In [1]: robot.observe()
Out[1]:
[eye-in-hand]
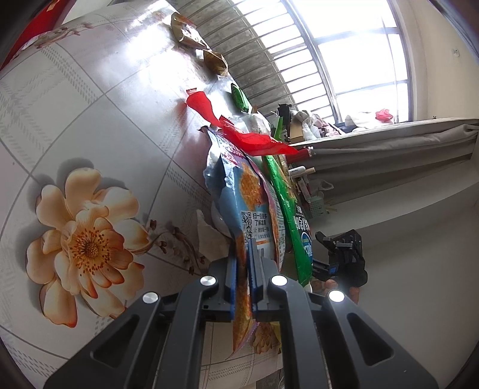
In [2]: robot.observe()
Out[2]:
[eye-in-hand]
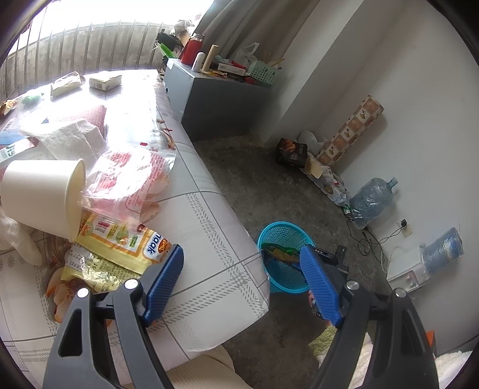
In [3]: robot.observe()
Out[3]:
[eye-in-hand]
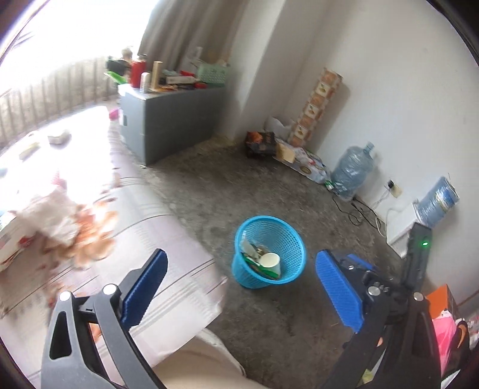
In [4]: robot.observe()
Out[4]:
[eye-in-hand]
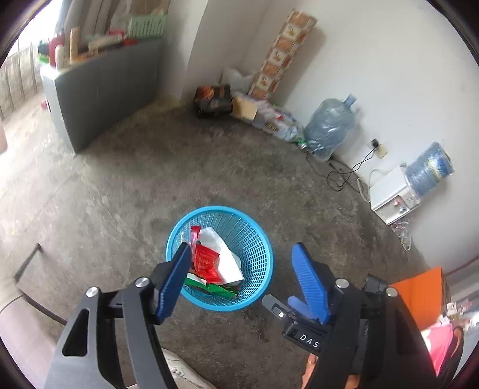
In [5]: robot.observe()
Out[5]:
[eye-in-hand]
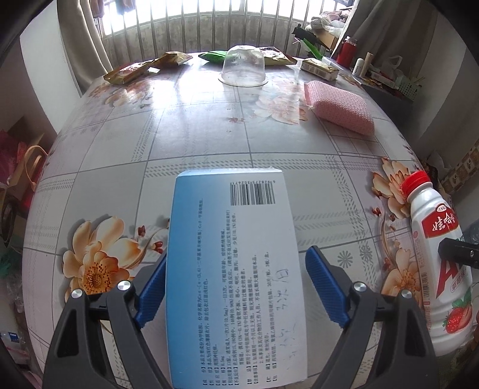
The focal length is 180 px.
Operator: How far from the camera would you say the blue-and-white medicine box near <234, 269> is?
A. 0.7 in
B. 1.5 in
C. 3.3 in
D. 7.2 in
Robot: C
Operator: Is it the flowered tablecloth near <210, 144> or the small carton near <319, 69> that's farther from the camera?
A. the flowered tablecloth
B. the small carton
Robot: B
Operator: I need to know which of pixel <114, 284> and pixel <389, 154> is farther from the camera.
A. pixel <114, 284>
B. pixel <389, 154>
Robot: B
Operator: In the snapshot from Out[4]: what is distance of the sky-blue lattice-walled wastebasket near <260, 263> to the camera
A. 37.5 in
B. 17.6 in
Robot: B
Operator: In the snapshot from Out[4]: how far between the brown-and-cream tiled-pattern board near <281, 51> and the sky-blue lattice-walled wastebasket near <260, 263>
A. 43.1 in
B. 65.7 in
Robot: A
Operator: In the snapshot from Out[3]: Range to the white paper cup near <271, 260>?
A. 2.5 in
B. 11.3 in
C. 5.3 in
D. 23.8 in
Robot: D
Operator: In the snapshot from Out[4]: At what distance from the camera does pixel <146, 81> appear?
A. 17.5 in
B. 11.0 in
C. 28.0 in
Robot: C
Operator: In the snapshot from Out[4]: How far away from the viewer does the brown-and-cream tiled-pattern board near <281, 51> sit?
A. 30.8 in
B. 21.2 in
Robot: A
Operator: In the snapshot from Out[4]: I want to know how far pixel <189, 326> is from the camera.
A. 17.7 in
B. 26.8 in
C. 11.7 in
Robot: A
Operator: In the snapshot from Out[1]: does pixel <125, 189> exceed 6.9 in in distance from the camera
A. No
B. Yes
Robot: A
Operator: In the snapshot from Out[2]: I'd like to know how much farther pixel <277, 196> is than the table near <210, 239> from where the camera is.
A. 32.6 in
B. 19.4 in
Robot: A
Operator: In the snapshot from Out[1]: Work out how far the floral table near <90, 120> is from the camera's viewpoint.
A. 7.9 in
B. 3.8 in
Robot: B
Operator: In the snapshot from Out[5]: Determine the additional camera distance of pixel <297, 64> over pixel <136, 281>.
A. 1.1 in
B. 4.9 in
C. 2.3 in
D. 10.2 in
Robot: D
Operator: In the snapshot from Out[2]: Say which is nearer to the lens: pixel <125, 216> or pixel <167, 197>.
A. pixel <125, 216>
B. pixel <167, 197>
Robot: A
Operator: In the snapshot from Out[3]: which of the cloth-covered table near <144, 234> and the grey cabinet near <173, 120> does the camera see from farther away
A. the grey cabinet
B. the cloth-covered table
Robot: A
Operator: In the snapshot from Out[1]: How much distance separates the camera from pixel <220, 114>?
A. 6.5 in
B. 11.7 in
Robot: B
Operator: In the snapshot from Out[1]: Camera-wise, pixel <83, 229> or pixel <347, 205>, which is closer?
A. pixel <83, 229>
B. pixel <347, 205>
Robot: A
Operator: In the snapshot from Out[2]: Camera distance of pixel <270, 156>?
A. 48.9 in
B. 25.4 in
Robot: A
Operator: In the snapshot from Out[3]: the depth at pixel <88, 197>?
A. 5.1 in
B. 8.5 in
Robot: B
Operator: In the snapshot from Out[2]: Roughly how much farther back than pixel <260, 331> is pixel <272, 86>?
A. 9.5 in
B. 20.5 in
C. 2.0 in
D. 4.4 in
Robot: B
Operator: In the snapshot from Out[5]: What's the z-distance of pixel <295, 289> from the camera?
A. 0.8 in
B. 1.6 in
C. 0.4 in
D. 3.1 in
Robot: D
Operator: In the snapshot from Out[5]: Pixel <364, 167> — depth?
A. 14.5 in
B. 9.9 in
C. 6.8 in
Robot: C
